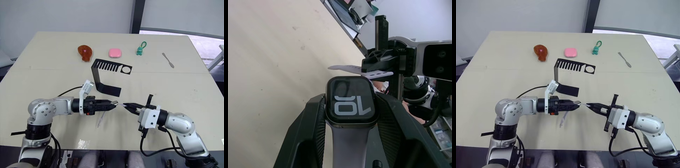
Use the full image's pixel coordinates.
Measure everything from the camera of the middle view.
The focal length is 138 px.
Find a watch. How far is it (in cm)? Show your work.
Location: (351, 101)
Endpoints: (326, 122), (376, 121)
Size in pixels = sqrt((376 - 326)^2 + (122 - 121)^2) = 50 px
Real size ≈ 3.1 cm
Depth = focal length * real size / size in pixels = 138 * 3.1 / 50 = 8.6 cm
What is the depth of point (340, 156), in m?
0.10
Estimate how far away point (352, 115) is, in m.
0.08
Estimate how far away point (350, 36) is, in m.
0.77
